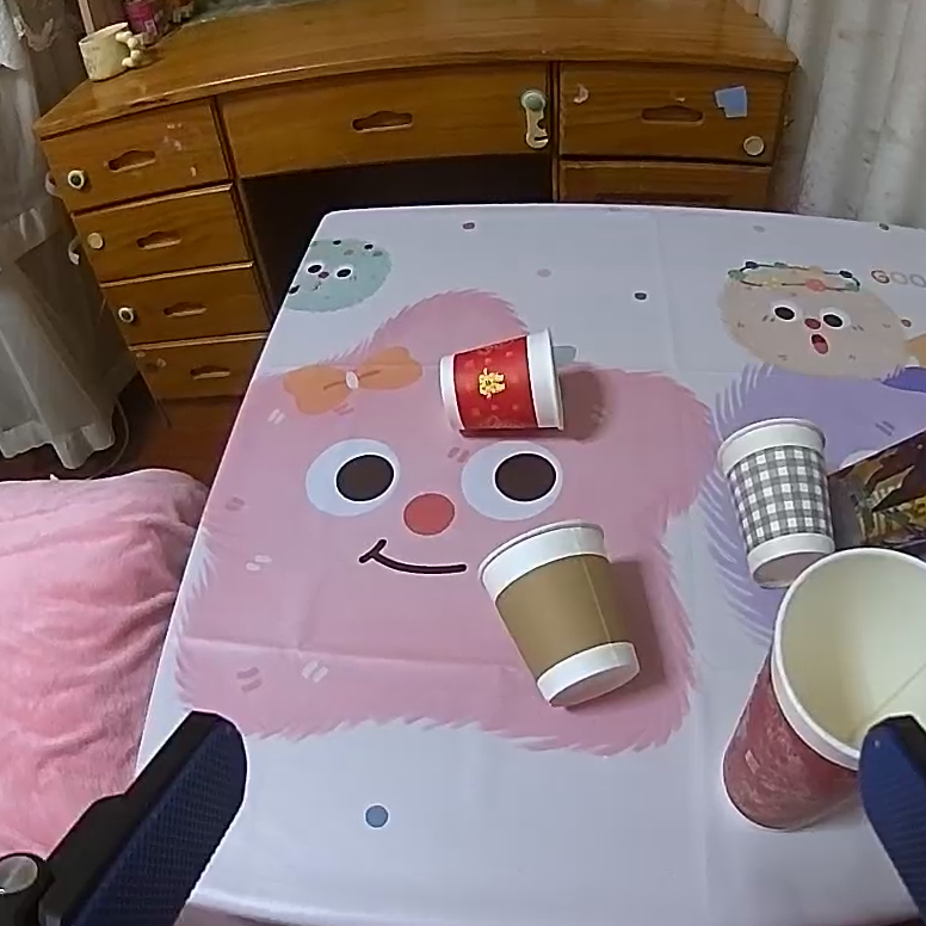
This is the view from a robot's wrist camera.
Query: Starting your eye at the small red cup at (501, 383) in the image and moving it to the dark red-gold cup at (917, 482), does your gaze move right or left?
Result: Right
Query: Suppose the large red cup at (863, 685) and the brown-sleeved cup at (559, 613) trade spots. Would the large red cup at (863, 685) then be the one farther left in the image?
Result: Yes
Query: If the robot grabbed the brown-sleeved cup at (559, 613) when it meant to grab the grey checked cup at (776, 500), did it err to the right or left?
Result: Left
Query: If the large red cup at (863, 685) were picked up and set down right beside the grey checked cup at (776, 500), would it have moved mostly away from the camera or toward the camera?
Result: Away from the camera
Query: If the image were spun a whole turn in its own plane, would the small red cup at (501, 383) lie to the left or right of the grey checked cup at (776, 500)?
Result: Left
Query: If the large red cup at (863, 685) and the small red cup at (501, 383) were towed in a line straight toward the camera, would the small red cup at (501, 383) be in front?
Result: No
